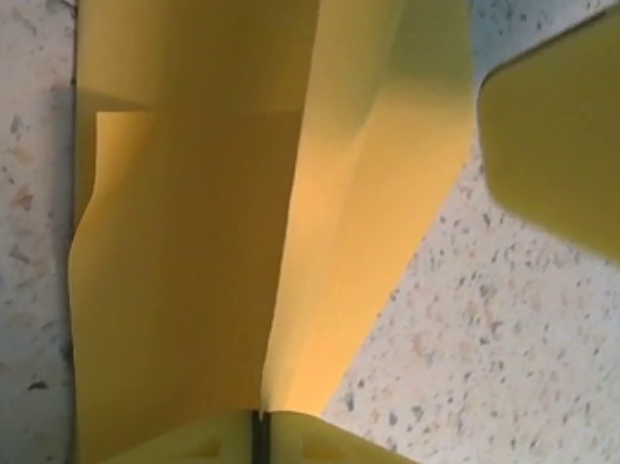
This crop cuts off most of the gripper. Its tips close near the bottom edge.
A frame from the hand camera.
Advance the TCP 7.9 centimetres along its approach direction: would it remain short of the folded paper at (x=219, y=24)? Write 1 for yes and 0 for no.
0

